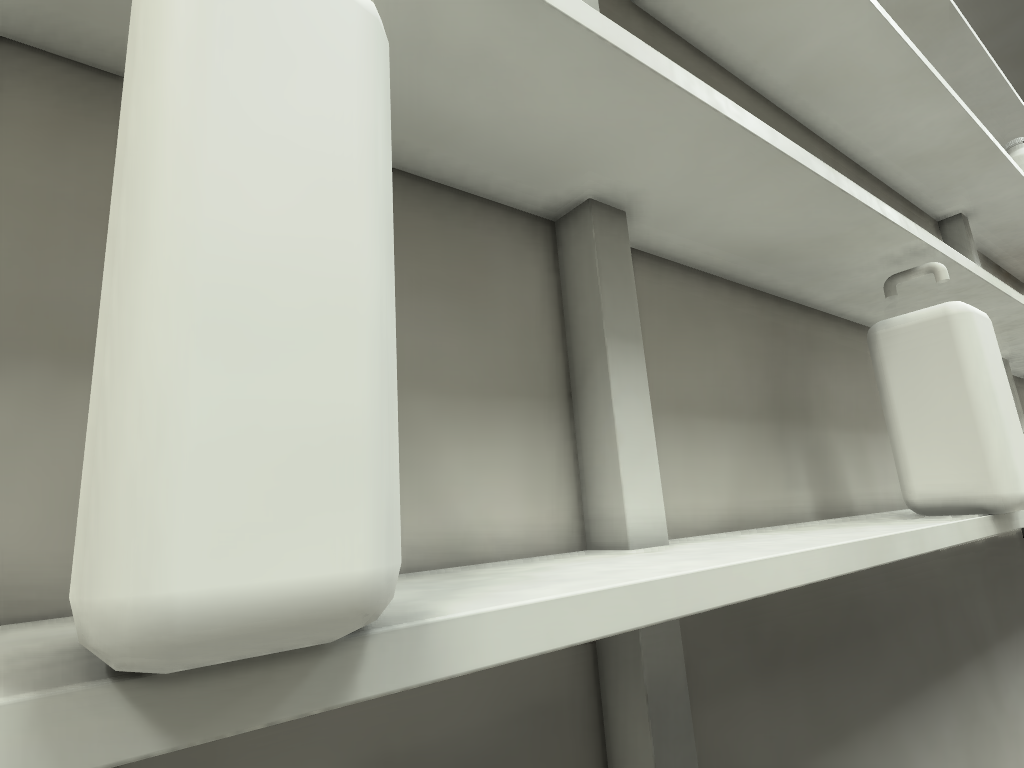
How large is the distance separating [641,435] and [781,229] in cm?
36.2

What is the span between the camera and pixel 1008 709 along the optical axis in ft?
3.817

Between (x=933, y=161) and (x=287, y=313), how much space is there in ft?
5.692

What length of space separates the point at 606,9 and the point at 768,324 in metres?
0.550

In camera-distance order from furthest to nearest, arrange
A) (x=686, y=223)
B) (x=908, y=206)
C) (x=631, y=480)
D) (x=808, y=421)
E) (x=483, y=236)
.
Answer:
(x=908, y=206), (x=808, y=421), (x=686, y=223), (x=483, y=236), (x=631, y=480)

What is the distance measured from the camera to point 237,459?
170mm

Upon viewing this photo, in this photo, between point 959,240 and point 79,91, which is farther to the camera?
point 959,240

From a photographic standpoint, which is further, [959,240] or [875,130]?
[959,240]

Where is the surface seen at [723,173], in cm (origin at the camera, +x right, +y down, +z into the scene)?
(22.3, -22.2, 59.3)

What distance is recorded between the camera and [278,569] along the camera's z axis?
0.170 meters

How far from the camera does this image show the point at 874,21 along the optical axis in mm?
969

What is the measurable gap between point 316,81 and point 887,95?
1348 mm

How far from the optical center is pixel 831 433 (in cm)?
97.0

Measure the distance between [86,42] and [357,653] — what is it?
44.4cm

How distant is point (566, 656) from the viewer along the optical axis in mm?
535

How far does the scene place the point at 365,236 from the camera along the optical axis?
0.216m

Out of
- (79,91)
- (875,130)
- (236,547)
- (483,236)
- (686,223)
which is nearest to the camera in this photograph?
(236,547)

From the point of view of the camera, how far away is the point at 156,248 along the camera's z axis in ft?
0.569

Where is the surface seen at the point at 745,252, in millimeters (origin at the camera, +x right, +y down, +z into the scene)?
(327, -184, 785)

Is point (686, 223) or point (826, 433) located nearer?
point (686, 223)

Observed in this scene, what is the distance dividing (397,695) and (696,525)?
417mm

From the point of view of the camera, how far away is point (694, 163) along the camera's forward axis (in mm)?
572

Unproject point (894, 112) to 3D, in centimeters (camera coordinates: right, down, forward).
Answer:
(82.2, -58.4, 120.6)
